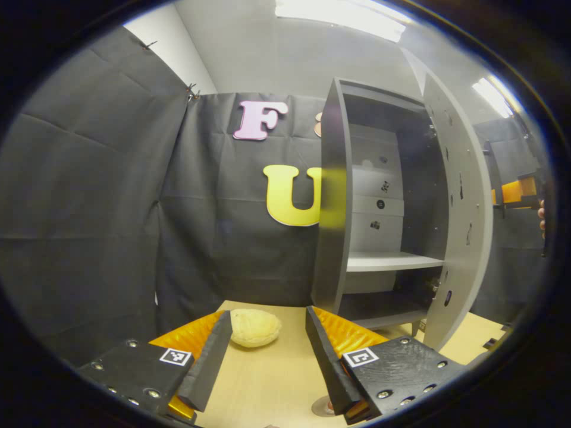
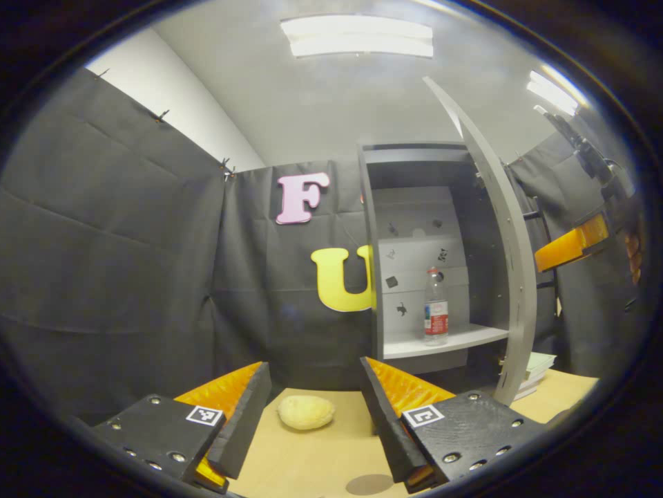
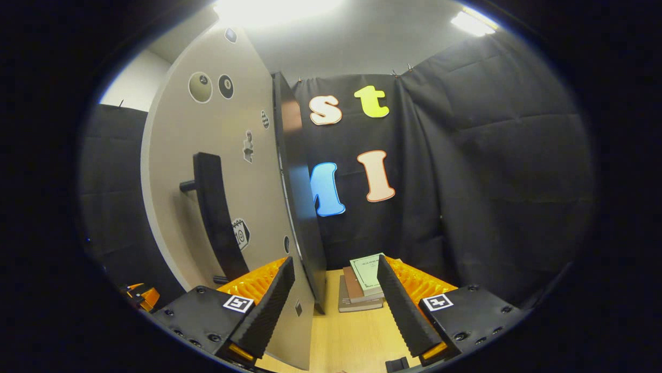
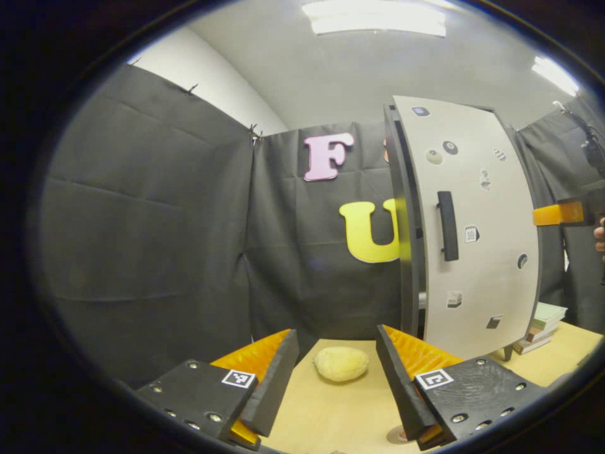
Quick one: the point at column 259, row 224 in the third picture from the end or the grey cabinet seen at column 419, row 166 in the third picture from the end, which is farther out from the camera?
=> The point at column 259, row 224 in the third picture from the end
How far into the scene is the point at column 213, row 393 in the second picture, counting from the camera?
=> 3.4 in
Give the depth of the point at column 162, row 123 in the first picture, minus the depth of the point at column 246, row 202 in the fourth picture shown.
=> -15.9 in
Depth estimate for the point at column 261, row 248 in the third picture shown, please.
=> 9.3 in
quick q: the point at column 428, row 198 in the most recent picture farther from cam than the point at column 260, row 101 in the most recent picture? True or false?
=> False
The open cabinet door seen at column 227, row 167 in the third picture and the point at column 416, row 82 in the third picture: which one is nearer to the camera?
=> The open cabinet door seen at column 227, row 167 in the third picture
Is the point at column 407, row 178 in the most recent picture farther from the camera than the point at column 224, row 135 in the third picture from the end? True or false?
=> False
